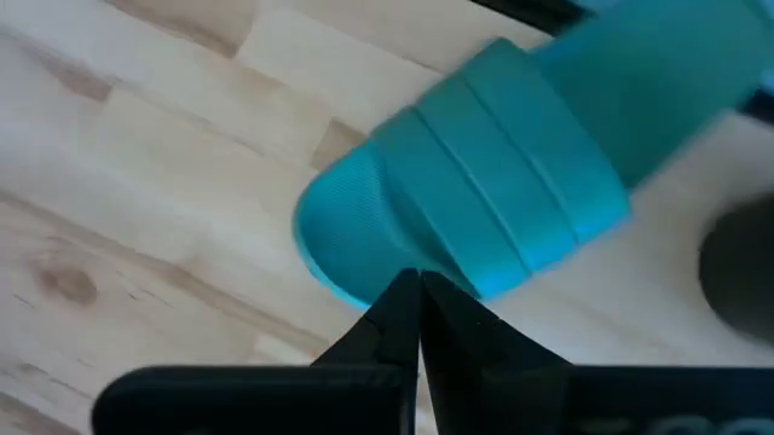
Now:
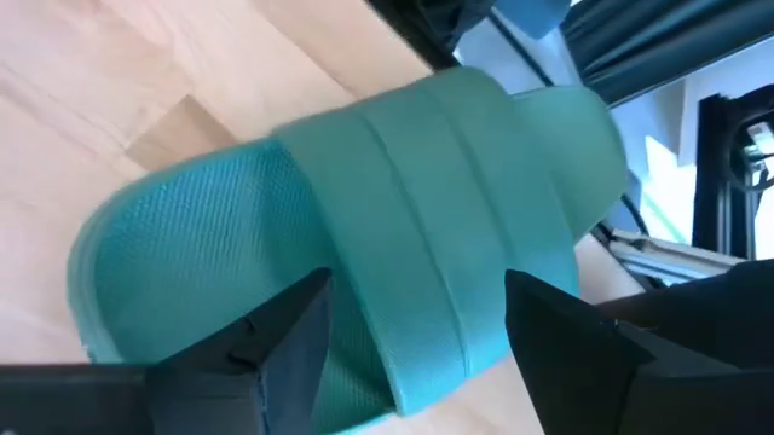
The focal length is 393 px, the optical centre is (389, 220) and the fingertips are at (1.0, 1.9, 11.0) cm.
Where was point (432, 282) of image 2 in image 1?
[480, 208]
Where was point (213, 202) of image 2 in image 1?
[355, 183]
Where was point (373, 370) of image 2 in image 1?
[456, 268]
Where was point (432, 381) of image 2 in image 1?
[498, 278]
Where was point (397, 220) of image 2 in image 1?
[449, 173]
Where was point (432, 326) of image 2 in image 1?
[485, 240]
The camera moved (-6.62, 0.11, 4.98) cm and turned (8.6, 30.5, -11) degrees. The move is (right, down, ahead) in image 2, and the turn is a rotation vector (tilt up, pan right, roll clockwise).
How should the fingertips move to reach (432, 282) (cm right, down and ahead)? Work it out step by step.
Same point in image 1: (480, 208)
Lens distortion: small
Without the rotation = (480, 208) rotated by (-8.6, -30.5, 11) degrees = (261, 266)
Parallax in x = 261 − 432 = -171 px
Pixels from centre = 261 − 389 = -128 px
Depth = (focal length × move right − pixels from centre × move ahead) / parallax = (393 × (-6.62) − (-128) × 4.98) / (-171) = (-2601.66 − (-637.44)) / (-171) = -1964.22 / (-171) = 11.5 cm
Right of the camera = (x − centre x) × depth / focal length = (432 − 389) × 11.5 / 393 = 1.3 cm
Down from the camera = (y − centre y) × depth / focal length = (282 − 220) × 11.5 / 393 = 1.8 cm
From the fingertips = (right, down, depth) − fingertips = (1.3, 1.8, 11.5) − (1.0, 1.9, 11.0) = (0.3, -0.1, 0.5) cm
If I closed now, would that point be between the fingertips? maybe
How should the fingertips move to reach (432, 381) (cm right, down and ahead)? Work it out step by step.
Same point in image 1: (498, 278)
Lens distortion: small
Without the rotation = (498, 278) rotated by (-8.6, -30.5, 11) degrees = (265, 342)
Parallax in x = 265 − 432 = -167 px
Pixels from centre = 265 − 389 = -124 px
Depth = (focal length × move right − pixels from centre × move ahead) / parallax = (393 × (-6.62) − (-124) × 4.98) / (-167) = (-2601.66 − (-617.52)) / (-167) = -1984.14 / (-167) = 11.9 cm
Right of the camera = (x − centre x) × depth / focal length = (432 − 389) × 11.9 / 393 = 1.3 cm
Down from the camera = (y − centre y) × depth / focal length = (381 − 220) × 11.9 / 393 = 4.9 cm
From the fingertips = (right, down, depth) − fingertips = (1.3, 4.9, 11.9) − (1.0, 1.9, 11.0) = (0.3, 3.0, 0.9) cm
If I closed now, would that point be between the fingertips? no
